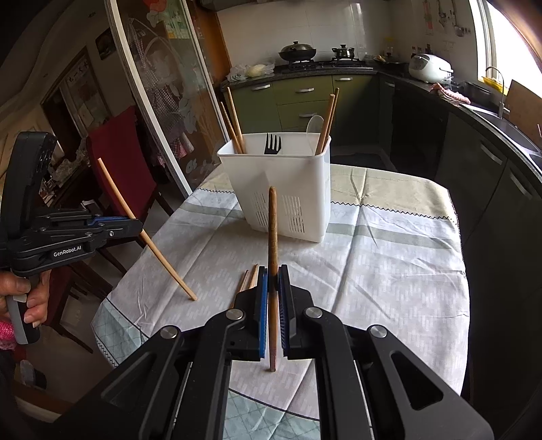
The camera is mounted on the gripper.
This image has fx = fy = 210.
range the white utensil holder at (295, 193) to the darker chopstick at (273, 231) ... 12.7 centimeters
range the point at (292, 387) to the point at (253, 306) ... 18.8 centimeters
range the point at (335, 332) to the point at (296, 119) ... 176.8 centimeters
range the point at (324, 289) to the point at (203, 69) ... 153.4 centimeters
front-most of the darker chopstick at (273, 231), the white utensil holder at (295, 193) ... The darker chopstick
